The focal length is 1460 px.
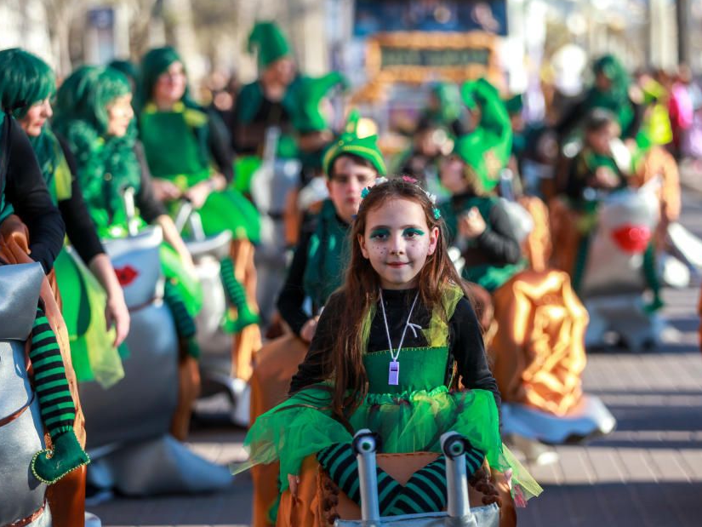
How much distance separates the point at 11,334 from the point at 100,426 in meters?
2.66

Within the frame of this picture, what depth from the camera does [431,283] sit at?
13.8 feet

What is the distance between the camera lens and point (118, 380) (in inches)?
242

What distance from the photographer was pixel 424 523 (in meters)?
3.72

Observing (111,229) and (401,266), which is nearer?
(401,266)

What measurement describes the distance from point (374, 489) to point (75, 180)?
2.03 metres

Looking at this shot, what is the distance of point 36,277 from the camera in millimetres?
3970

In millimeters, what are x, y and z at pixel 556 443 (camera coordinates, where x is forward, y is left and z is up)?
(6807, -959, -840)

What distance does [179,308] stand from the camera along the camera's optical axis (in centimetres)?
679

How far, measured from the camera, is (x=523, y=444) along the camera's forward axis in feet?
23.1

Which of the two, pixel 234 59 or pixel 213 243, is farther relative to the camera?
pixel 234 59

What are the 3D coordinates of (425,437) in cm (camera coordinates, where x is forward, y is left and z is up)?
(400, -20, -47)

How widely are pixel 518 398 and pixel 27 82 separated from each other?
299 cm

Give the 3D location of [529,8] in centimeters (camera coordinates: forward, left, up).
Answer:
(2520, -308, 440)

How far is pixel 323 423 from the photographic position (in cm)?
403

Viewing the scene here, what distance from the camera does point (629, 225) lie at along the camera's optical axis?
10.4m

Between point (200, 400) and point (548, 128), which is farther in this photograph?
point (548, 128)

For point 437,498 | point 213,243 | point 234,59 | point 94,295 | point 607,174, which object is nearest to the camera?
point 437,498

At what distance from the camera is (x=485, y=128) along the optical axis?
314 inches

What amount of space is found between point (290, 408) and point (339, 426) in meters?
0.18

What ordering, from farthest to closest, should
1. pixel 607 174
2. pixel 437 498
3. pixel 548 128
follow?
pixel 548 128, pixel 607 174, pixel 437 498

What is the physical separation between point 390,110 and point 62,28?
7.51m

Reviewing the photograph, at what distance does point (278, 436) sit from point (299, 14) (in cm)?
6363
